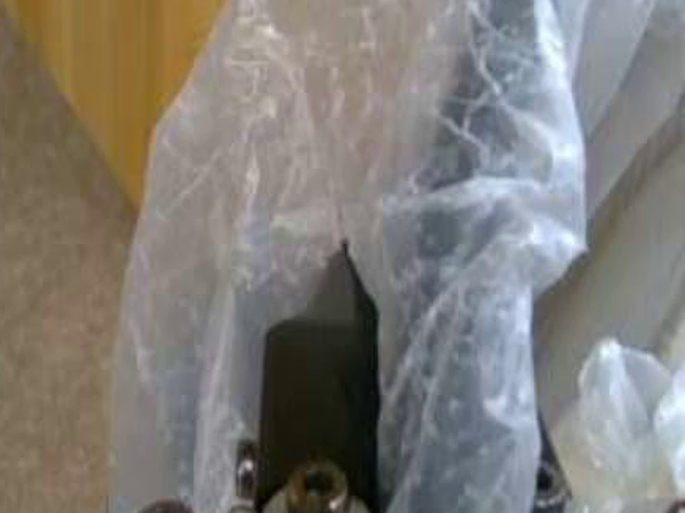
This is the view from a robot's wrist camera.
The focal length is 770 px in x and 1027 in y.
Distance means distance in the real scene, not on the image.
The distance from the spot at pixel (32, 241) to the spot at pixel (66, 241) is 22 millimetres.
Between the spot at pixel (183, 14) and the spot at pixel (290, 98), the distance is 313 millimetres.
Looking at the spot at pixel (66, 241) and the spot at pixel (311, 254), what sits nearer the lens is the spot at pixel (311, 254).
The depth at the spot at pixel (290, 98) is 148 millimetres.
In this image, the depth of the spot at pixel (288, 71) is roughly 150 millimetres.
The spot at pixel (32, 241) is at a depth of 507 millimetres.
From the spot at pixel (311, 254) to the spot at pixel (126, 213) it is 429 millimetres.
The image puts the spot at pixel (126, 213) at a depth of 540 millimetres.
